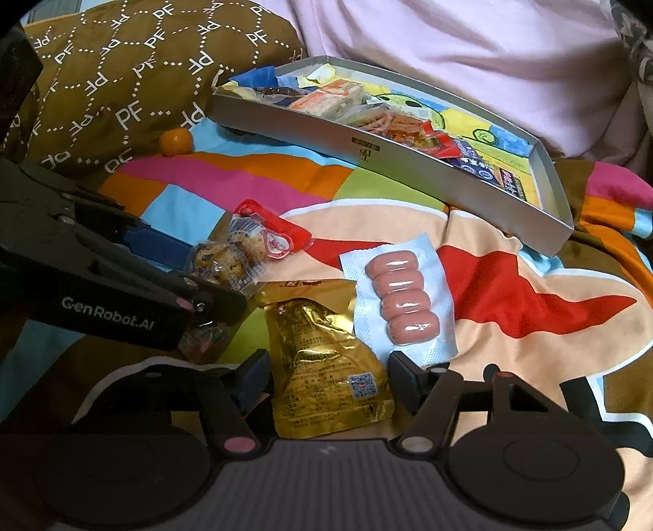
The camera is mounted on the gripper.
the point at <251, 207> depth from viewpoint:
20.9 cm
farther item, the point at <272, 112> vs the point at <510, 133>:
the point at <510, 133>
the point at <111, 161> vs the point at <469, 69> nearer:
the point at <111, 161>
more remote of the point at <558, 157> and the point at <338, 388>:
the point at <558, 157>
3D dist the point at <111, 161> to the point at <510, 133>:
50.2 cm
